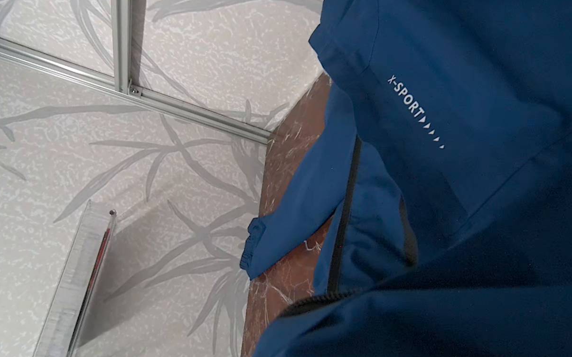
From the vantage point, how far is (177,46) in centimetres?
67.4

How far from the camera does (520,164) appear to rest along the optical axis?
214mm

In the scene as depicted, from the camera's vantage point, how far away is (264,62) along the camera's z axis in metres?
0.699

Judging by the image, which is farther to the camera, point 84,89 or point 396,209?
point 84,89

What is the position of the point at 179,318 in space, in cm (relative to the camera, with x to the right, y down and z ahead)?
(-24.8, 30.5, 70.0)

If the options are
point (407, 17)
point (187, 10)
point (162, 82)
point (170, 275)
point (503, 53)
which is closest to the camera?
point (503, 53)

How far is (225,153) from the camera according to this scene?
34.53 inches

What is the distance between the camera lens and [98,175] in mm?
715

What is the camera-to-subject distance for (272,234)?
58.5 cm

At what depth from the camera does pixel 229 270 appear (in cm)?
78.4

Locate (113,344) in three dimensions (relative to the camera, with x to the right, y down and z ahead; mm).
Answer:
(-369, 332, 626)

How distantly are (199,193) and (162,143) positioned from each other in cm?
15.4

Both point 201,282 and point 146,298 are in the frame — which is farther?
point 201,282

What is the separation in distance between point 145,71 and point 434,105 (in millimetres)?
684

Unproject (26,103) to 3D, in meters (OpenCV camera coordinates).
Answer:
(-0.601, -0.163, 0.691)

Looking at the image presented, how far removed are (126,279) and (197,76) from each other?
0.469 m

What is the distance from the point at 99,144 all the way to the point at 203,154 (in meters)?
0.254

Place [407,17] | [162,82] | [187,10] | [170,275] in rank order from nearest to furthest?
[407,17], [187,10], [170,275], [162,82]

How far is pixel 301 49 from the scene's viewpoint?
663mm

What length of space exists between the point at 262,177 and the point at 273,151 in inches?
4.51

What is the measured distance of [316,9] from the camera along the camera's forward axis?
0.586m

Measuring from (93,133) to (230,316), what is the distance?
1.745 feet

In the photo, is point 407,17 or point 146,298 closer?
point 407,17
